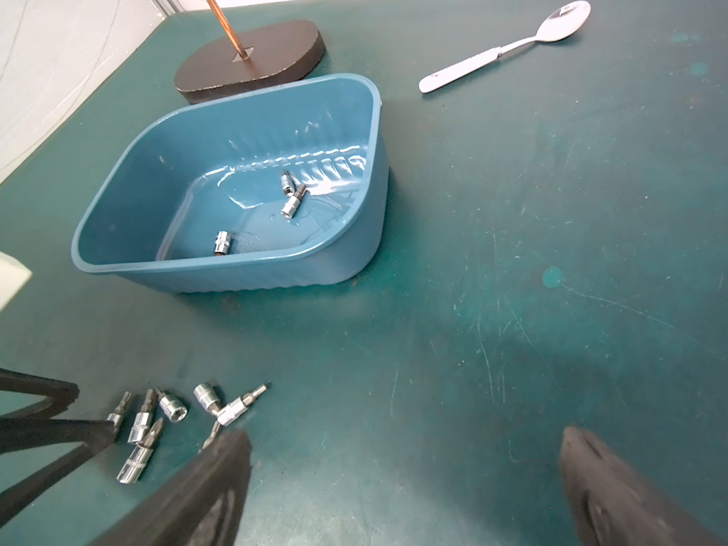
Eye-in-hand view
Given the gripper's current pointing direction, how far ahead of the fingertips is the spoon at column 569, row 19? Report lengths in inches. around 13.9 in
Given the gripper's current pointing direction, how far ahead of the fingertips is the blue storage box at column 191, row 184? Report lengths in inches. around 11.2 in
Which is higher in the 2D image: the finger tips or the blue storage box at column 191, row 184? the blue storage box at column 191, row 184
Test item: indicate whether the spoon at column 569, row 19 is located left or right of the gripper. right
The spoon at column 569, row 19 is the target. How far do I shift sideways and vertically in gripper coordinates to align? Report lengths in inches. 6.9 in to the right, 6.0 in up
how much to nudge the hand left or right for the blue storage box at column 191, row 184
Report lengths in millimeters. 225 mm to the left
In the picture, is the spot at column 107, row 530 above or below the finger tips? below
